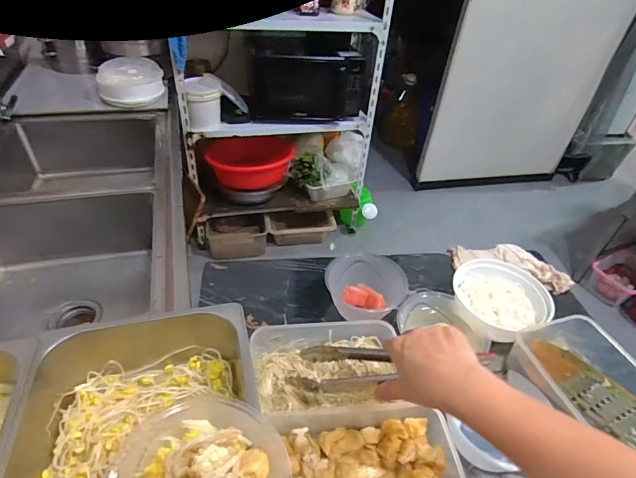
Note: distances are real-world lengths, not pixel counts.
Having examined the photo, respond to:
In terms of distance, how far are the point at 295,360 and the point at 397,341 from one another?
0.833 ft

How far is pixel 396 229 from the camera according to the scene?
2.41m

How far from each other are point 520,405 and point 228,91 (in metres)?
1.63

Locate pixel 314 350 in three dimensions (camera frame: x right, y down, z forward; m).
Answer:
(-0.005, 0.161, 0.575)

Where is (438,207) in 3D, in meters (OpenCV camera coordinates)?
(0.740, -0.191, 2.443)

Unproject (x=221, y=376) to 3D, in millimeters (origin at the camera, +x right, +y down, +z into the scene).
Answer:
(-140, 201, 581)

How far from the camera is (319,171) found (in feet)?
6.21

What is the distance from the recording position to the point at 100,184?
1420mm

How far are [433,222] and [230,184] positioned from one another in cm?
123.4

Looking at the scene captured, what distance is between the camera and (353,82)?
1745mm

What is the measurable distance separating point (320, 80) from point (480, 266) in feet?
3.94

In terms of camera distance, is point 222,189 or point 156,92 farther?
point 222,189

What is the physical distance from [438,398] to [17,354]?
487mm

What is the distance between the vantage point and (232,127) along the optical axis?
171.0cm

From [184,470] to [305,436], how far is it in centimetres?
20.6

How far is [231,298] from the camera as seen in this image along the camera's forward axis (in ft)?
2.46

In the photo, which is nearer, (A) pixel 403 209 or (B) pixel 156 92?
(B) pixel 156 92

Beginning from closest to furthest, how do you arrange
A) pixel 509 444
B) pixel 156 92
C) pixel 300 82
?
pixel 509 444, pixel 156 92, pixel 300 82

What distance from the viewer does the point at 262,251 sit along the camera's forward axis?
6.666 feet

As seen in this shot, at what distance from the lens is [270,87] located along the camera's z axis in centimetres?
163.5

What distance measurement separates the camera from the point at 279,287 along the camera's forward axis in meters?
0.78

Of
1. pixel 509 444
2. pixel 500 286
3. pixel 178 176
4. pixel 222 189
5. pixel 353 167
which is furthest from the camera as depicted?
pixel 353 167

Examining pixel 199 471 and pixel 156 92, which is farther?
pixel 156 92
